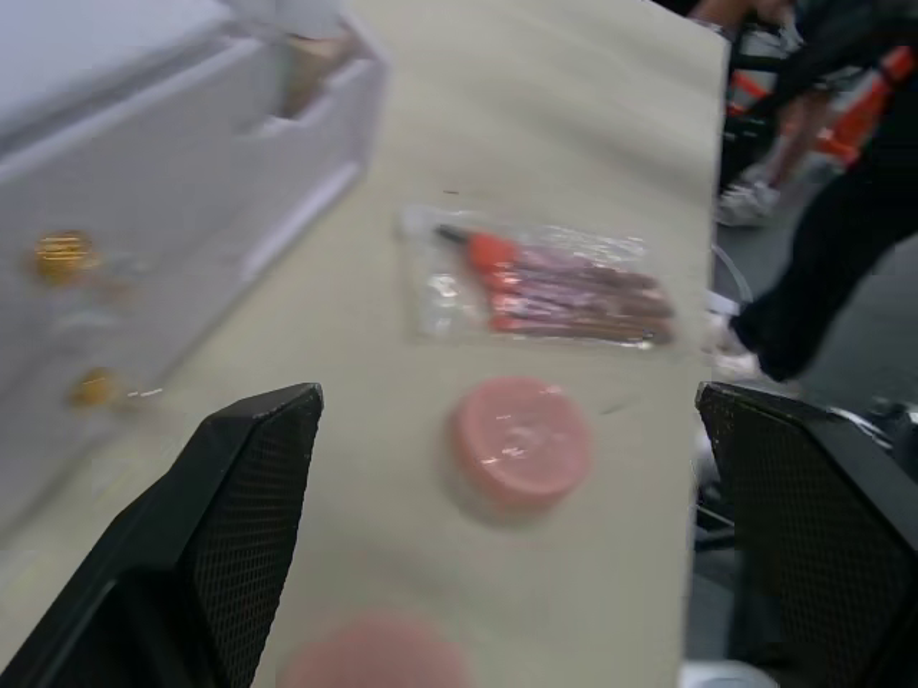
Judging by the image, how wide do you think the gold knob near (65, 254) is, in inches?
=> 0.5in
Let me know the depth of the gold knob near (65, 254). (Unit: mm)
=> 126mm
